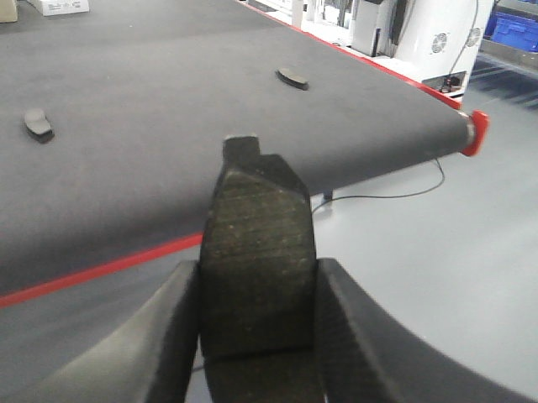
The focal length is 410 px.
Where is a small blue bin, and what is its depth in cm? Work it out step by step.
Location: (516, 31)
Edge pixels: (514, 46), (521, 17)
Span in pixels = √((521 − 514)² + (46 − 17)²) = 30 px
Physical span ≈ 19.4 cm
Distance from the camera = focal length × physical span / span in pixels = 410 × 19.4 / 30 = 265.1 cm
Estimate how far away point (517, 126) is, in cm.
276.1
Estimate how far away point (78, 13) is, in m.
1.323
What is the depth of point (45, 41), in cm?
108.0
